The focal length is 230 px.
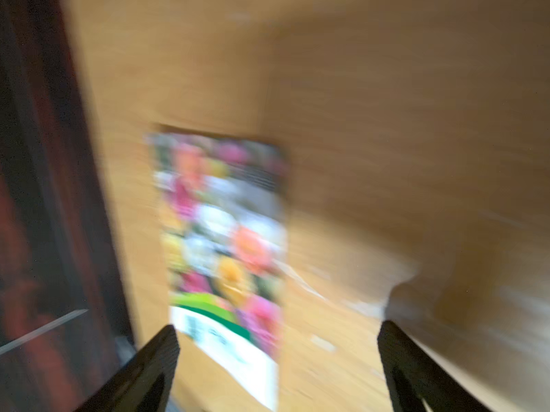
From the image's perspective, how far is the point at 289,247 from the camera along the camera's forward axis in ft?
0.410

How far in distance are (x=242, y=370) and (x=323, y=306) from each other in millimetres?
107

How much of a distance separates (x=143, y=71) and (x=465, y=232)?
0.212 meters

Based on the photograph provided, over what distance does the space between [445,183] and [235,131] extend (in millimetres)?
100

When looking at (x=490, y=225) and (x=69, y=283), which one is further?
(x=69, y=283)

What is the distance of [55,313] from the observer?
0.322 m

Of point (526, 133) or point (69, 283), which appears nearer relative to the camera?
point (526, 133)

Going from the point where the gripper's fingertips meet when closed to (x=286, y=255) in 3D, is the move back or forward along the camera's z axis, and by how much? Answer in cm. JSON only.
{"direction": "forward", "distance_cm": 3.2}

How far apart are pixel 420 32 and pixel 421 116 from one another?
2.4 cm

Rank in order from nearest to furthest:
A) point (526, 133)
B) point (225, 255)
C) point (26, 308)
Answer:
point (526, 133) → point (225, 255) → point (26, 308)

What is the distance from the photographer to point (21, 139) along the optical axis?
0.863ft

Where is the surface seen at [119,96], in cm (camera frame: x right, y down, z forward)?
(-13.7, -9.0, 20.0)

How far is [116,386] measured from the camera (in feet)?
0.230

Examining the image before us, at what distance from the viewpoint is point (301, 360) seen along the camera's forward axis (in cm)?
13.9

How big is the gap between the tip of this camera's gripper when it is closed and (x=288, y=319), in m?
0.046

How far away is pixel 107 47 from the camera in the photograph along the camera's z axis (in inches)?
7.60

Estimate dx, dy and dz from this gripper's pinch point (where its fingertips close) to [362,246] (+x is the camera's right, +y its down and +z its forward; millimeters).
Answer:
(39, -34, 6)

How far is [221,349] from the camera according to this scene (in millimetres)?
193

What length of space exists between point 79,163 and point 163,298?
21.6 cm

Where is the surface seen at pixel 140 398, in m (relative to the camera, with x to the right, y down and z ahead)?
(-0.044, 0.058, 0.074)

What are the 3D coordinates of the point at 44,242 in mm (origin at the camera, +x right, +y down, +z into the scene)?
(-301, 45, 298)

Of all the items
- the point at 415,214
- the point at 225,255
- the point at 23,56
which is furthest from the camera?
the point at 23,56

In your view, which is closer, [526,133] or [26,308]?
[526,133]

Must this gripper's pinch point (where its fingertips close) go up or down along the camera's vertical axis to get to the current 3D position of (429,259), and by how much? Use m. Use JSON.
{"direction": "up", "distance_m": 0.031}

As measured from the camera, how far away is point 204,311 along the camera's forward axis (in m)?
0.196

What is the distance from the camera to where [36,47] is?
25.6cm

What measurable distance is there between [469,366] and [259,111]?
5.20 inches
